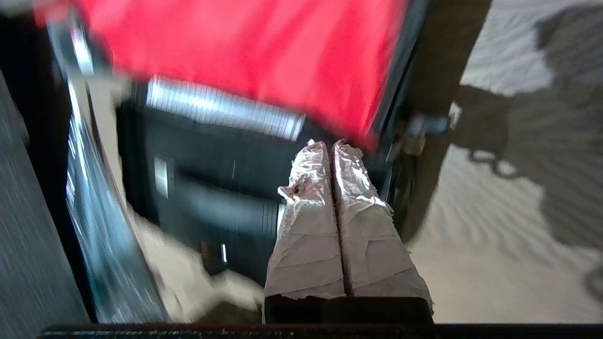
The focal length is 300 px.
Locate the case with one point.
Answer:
[212, 159]

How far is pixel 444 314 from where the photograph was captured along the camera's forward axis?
1.348ft

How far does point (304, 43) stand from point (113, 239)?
2.312 ft

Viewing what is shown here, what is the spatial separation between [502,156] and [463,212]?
0.08 metres

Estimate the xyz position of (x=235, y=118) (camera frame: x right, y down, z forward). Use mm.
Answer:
(-59, -46, 268)

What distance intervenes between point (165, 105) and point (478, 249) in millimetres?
391

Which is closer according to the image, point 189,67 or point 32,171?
point 189,67

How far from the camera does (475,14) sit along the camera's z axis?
301 millimetres

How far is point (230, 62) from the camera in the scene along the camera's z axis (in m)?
0.26

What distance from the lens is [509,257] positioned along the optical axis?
0.35 metres

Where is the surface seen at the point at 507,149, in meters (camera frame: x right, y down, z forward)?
(0.221, -0.024, 0.325)

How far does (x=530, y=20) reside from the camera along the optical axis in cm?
28.5

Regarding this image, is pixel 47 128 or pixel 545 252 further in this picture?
pixel 47 128

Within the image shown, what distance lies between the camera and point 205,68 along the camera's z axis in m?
0.28

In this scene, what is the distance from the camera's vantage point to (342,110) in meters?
0.22

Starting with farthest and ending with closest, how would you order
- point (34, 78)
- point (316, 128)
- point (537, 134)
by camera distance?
1. point (34, 78)
2. point (537, 134)
3. point (316, 128)

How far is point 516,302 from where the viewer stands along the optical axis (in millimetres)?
365

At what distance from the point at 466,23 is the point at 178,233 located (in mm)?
383
